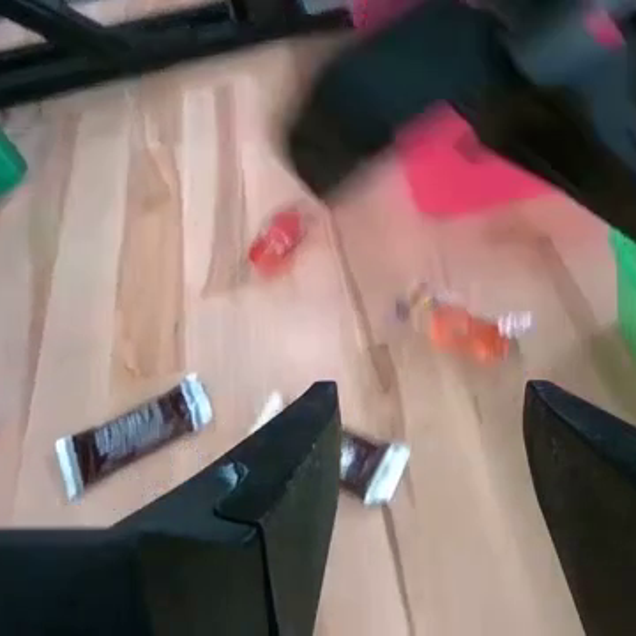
If a level laser beam moves downward across the image from its top, which of the orange sweet or the brown bar does it cross first? Format: JSON

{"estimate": "the orange sweet"}

Suppose the brown bar stays put and the orange sweet gets nudged toward it. Seen from the camera, does the orange sweet slide left or right? Format: JSON

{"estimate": "left"}

Is it untrue that the orange sweet is not right of the brown bar? Format: JSON

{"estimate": "yes"}

